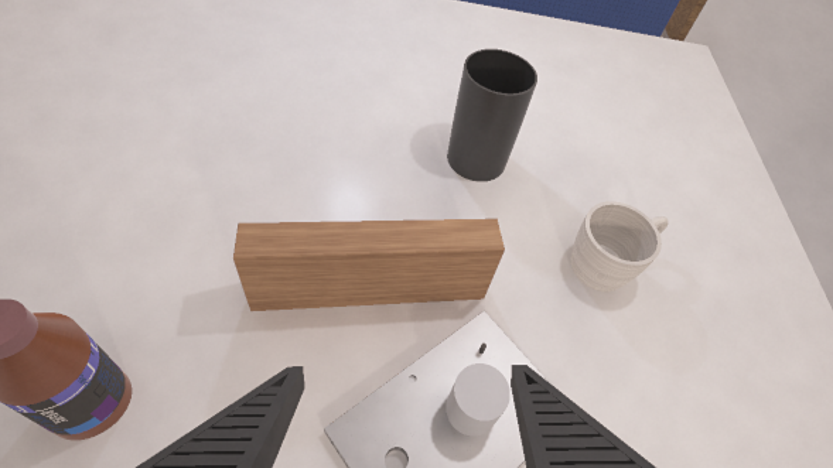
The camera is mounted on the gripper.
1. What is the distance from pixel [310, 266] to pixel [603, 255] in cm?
25.8
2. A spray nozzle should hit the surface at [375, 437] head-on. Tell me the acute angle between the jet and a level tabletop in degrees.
90
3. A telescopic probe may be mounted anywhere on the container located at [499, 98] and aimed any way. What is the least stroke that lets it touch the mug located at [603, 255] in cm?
11.2
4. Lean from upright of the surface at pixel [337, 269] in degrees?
0
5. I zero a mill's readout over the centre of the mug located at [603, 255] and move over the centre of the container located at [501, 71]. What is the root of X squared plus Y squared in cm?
18.6
